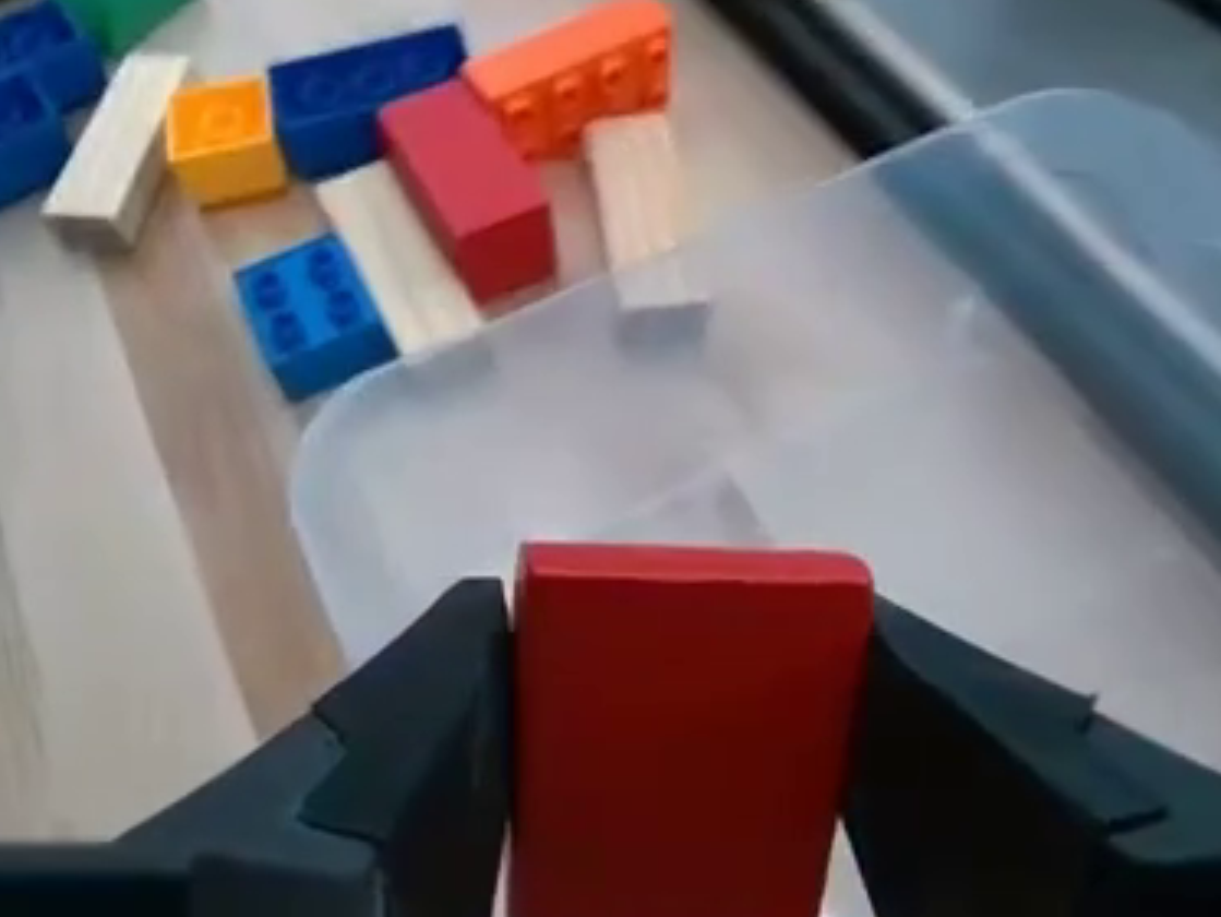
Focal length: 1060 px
If the photo were rotated 90 degrees clockwise, would the blue block near (x=315, y=325) appear above or below the orange block near (x=587, y=73)?
Above.
Would the red block near (x=689, y=646) need a longer hook than the orange block near (x=587, y=73) to pull it in to the camera?
No.
If the image is rotated 180 degrees, which side of the blue block near (x=315, y=325) does the red block near (x=689, y=646) end up on: left or right?
Left.
If a tool must reach the yellow block near (x=220, y=139) from the side facing the red block near (x=689, y=646), is that right or left, from the camera's view?
Right.
If the red block near (x=689, y=646) and the yellow block near (x=220, y=139) were towed in a line straight toward the camera, would the red block near (x=689, y=646) be in front?
Yes.
If the arm reached for the image centre instead of the yellow block near (x=220, y=139), which way would it need to shift to reach the yellow block near (x=220, y=139), right or left?
Left.
